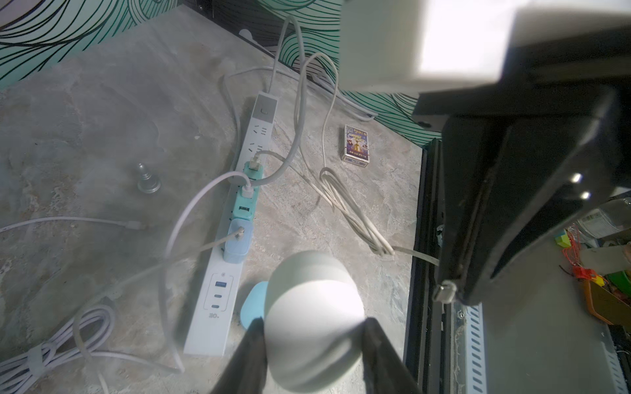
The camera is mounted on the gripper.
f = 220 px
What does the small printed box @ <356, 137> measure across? 5.7cm.
